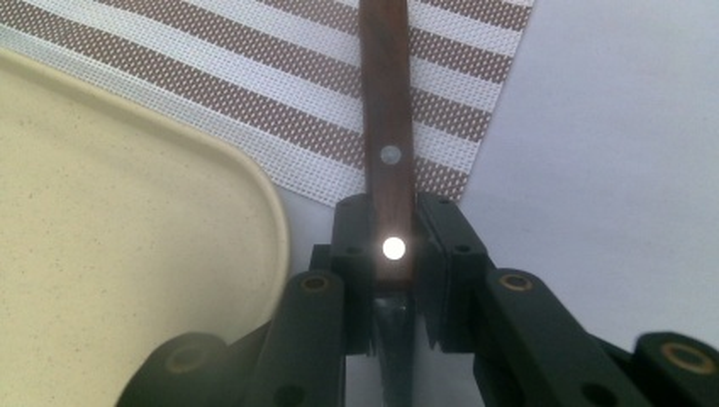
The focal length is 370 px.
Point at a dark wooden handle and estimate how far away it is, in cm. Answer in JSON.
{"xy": [387, 80], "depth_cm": 9.6}
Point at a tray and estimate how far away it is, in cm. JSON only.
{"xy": [146, 241], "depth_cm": 10.8}
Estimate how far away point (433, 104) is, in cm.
11.9
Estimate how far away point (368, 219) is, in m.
0.08
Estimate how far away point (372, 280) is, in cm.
7.3
